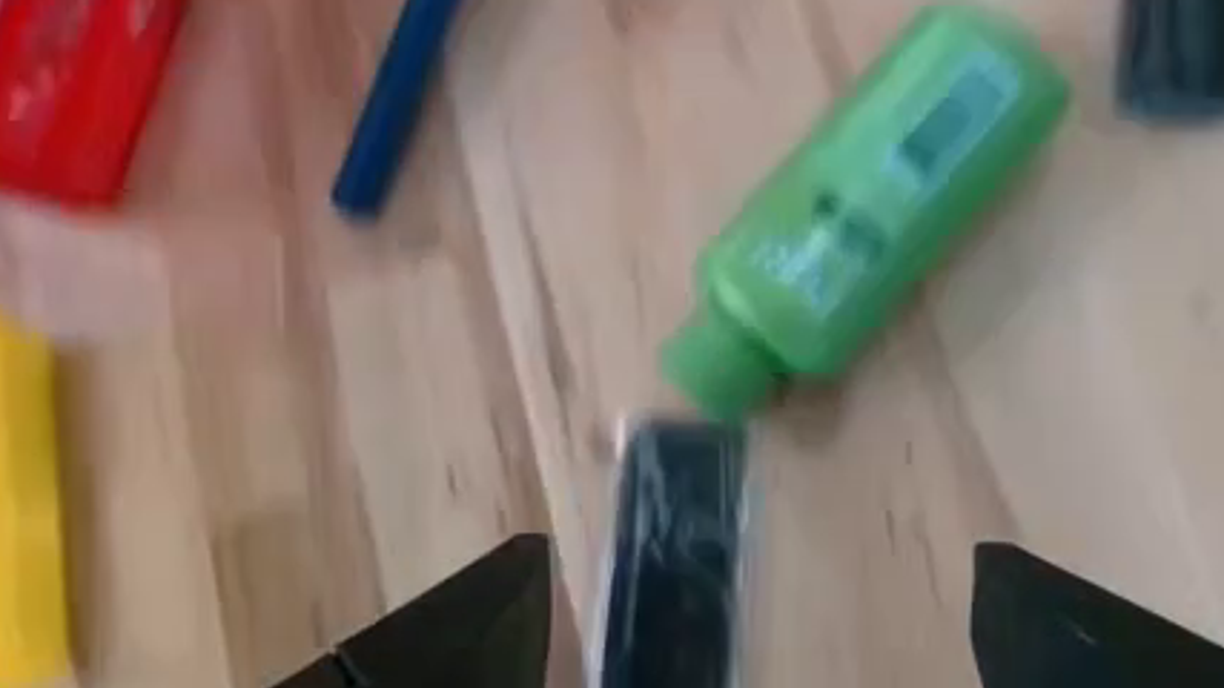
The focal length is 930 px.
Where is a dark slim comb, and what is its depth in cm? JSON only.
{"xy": [675, 663], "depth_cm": 19.7}
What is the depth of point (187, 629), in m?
0.221
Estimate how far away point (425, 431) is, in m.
0.216
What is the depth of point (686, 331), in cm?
18.9
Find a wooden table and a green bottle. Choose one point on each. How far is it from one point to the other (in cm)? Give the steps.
Wooden table: pixel (1016, 431), depth ≈ 19.3 cm
Green bottle: pixel (861, 202), depth ≈ 17.8 cm
Difference across the image ≈ 5.6 cm
Depth difference = 19.3 - 17.8 = 1.5 cm
Total distance = √(difference across the image² + depth difference²) = √(5.6² + 1.5²) = 5.8 cm
